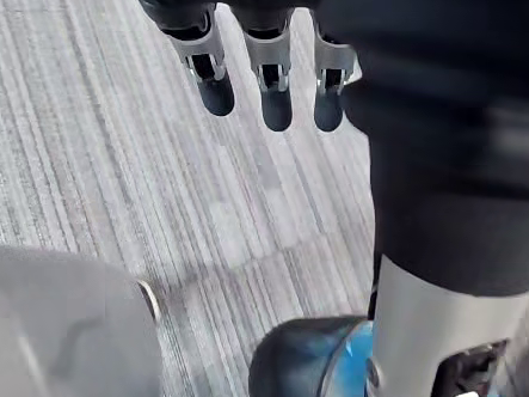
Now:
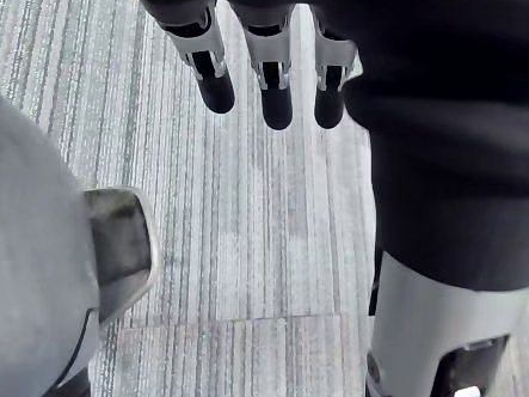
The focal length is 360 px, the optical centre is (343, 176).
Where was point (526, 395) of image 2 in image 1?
hidden
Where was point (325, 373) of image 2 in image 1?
[326, 280]
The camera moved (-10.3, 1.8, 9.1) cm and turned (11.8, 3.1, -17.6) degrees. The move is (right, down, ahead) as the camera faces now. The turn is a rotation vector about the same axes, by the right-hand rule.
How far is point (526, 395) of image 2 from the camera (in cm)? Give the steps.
Match in image 1: hidden, so can't triangulate
Depth by eye ~ 70.2 cm
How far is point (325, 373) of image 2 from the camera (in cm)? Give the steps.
Match in image 1: (326, 280)
Lens distortion: small
With the camera's turn undone = (326, 280) rotated by (-11.8, -3.1, 17.6) degrees = (259, 352)
Parallax in x = 259 - 325 = -66 px
Pixels from centre = 259 - 343 = -84 px
Depth = (focal length * move right - pixels from centre * move ahead) / parallax = (360 * (-10.3) - (-84) * 9.1) / (-66) = (-3708 - (-764.4)) / (-66) = -2943.6 / (-66) = 44.6 cm
